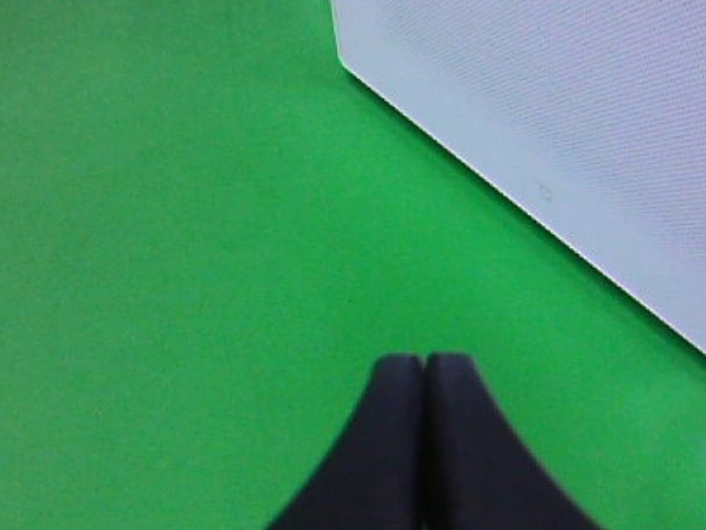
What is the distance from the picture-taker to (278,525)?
80mm

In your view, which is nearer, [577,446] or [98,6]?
[577,446]

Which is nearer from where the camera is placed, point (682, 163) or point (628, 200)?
point (682, 163)

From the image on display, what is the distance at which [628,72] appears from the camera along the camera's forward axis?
0.325 meters

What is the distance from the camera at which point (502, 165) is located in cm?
44.4

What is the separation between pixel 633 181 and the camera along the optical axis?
361 millimetres

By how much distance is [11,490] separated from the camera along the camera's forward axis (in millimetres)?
399

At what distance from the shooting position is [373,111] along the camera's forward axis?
521mm

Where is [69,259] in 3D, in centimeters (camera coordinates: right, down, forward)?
(-15.0, -0.4, 47.6)

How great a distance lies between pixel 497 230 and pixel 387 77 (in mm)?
117

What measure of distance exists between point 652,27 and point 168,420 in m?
0.270

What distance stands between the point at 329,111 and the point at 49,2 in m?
0.240

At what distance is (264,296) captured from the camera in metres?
0.446

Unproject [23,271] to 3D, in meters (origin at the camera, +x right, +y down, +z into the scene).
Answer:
(-0.172, 0.003, 0.474)

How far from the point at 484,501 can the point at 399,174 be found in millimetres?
411

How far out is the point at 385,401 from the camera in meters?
0.103

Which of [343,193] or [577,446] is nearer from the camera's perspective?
[577,446]

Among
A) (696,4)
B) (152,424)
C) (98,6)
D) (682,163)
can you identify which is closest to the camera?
(696,4)

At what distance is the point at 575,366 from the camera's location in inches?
15.76

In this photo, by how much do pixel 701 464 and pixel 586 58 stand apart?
17.9cm

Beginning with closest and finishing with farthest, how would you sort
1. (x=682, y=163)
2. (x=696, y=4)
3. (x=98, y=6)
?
(x=696, y=4) < (x=682, y=163) < (x=98, y=6)

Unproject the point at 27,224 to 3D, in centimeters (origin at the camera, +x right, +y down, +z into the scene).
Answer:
(-17.8, -2.3, 49.4)

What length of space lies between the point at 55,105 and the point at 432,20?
0.260 meters
